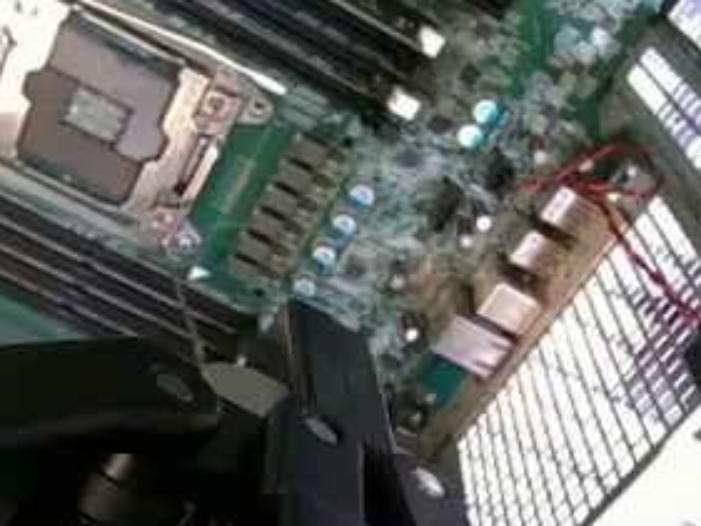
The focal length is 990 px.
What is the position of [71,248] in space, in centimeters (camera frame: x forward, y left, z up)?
(35.5, 10.1, 0.5)

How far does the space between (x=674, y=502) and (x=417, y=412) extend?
0.554ft

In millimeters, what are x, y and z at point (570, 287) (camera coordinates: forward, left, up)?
(330, -71, -9)

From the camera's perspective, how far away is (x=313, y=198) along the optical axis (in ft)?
1.15

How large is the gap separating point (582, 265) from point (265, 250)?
10.8 cm

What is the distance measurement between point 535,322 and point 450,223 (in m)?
0.05

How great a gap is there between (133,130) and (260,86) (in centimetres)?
4.6

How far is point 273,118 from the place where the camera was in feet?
1.11

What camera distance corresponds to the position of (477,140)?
334 millimetres

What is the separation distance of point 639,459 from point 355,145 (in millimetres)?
153

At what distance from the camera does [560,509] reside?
0.26 metres

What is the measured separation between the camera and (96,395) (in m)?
0.10

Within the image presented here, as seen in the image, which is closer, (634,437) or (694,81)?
(634,437)

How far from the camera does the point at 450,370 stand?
1.221ft

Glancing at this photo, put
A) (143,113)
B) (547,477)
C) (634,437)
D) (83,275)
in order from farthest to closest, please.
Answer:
(83,275)
(143,113)
(547,477)
(634,437)

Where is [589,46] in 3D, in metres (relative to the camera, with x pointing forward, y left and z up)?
(0.330, -0.075, 0.068)

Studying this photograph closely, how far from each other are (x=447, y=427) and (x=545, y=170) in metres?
0.10

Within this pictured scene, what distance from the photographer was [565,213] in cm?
33.7

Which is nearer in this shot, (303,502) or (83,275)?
(303,502)

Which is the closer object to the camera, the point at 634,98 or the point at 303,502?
the point at 303,502

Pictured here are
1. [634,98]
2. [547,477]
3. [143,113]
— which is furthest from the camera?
[143,113]

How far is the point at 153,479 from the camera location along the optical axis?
102 mm

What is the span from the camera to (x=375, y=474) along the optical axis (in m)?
0.12
